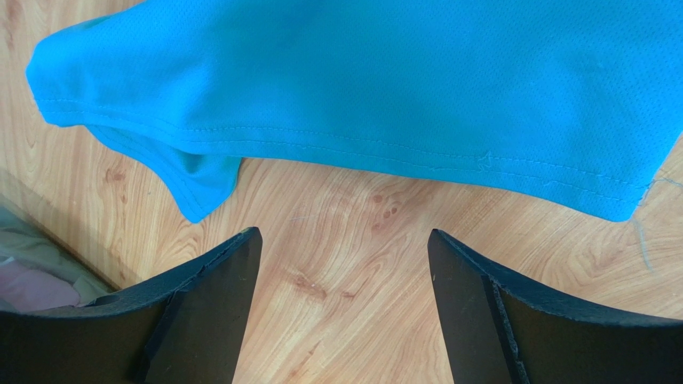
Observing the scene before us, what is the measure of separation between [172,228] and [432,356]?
0.220 meters

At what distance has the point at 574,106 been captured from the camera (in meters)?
0.131

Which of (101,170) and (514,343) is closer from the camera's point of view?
(514,343)

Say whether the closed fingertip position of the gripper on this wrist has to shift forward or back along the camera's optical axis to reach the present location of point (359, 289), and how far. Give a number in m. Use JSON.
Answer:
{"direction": "forward", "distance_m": 0.082}

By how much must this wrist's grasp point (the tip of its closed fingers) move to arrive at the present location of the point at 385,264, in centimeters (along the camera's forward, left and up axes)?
(6.6, -2.5, -2.4)

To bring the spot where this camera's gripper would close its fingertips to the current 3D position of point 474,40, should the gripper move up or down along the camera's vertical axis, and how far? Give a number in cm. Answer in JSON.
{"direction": "up", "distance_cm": 8.0}

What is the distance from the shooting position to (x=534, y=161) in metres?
0.144

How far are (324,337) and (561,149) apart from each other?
206 millimetres

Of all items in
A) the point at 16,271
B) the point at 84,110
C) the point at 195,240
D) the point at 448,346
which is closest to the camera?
the point at 448,346

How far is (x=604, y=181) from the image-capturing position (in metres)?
0.136

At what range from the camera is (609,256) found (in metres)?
0.165

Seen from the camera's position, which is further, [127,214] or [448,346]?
[127,214]

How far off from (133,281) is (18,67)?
0.657 feet

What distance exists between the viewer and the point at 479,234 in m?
0.185

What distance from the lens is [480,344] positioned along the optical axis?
0.091 m

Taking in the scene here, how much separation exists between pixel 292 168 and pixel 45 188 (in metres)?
0.273

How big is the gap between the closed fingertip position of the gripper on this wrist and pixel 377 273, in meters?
0.080

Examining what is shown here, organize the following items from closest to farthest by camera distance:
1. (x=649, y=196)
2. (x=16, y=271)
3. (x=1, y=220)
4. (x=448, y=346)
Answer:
(x=448, y=346), (x=649, y=196), (x=16, y=271), (x=1, y=220)

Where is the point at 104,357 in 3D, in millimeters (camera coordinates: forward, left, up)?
(54, 38, -25)

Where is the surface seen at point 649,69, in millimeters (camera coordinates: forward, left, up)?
(119, -106, 44)

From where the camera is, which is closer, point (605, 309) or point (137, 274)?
point (605, 309)

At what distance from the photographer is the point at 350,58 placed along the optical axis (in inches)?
5.67

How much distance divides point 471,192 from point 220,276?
0.425ft

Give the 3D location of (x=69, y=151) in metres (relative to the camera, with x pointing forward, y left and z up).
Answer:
(0.287, 0.232, 0.037)

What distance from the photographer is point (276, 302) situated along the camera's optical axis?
0.876 feet

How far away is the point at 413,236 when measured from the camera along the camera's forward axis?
0.657 feet

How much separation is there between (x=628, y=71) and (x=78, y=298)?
41.5cm
